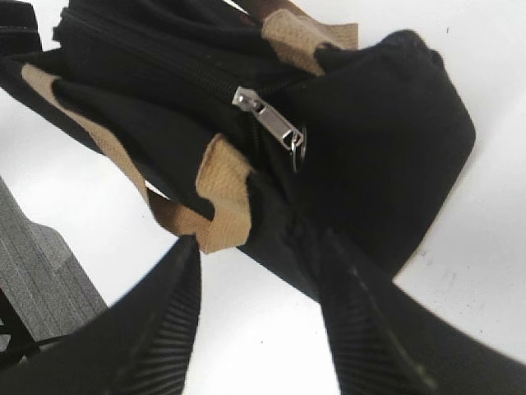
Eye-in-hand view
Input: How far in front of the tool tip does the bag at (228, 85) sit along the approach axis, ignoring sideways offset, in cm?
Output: 7.8 cm
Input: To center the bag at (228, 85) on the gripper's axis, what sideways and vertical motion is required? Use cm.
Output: left 1.2 cm; up 3.9 cm
